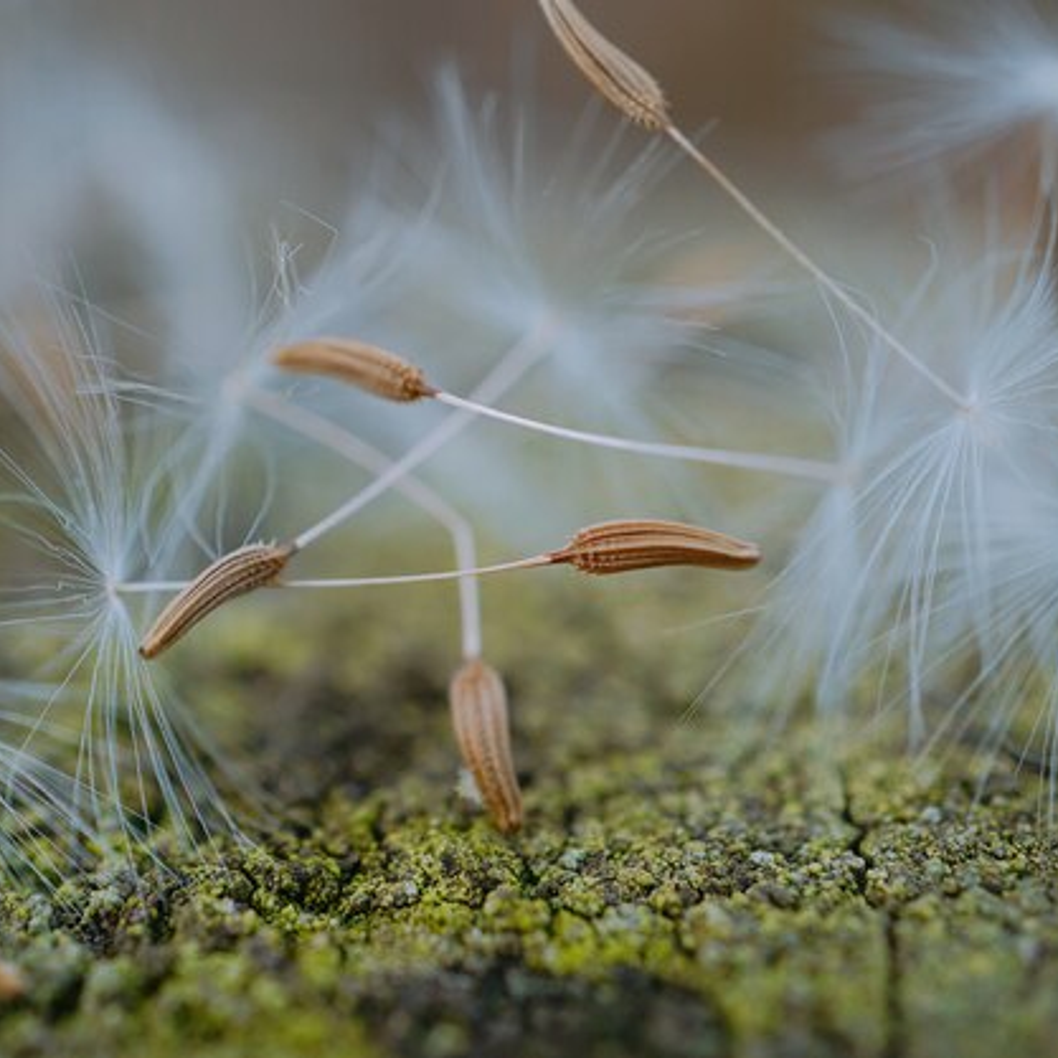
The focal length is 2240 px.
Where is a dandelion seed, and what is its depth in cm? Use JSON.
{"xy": [417, 384], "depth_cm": 4.2}
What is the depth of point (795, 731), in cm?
4.6
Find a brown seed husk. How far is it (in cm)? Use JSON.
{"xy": [653, 549], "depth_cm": 4.1}
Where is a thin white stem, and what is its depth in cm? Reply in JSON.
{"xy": [351, 582], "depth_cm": 4.0}
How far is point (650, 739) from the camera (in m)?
0.047
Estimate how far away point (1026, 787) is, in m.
0.042
